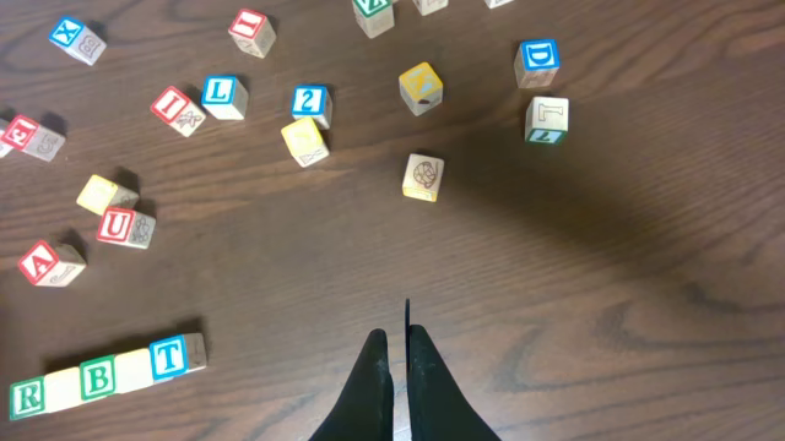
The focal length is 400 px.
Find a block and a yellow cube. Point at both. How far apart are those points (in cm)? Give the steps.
Block: pixel (173, 108), depth ≈ 37.0 cm
Yellow cube: pixel (301, 134), depth ≈ 35.3 cm
Offset in the image plane ≈ 12.7 cm
Depth offset = 37.0 − 35.3 = 1.7 cm
Total distance = √(offset in the image plane² + depth offset²) = √(12.7² + 1.7²) = 12.8 cm
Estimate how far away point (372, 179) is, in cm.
37.2
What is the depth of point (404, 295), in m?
0.347
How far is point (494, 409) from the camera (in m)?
0.320
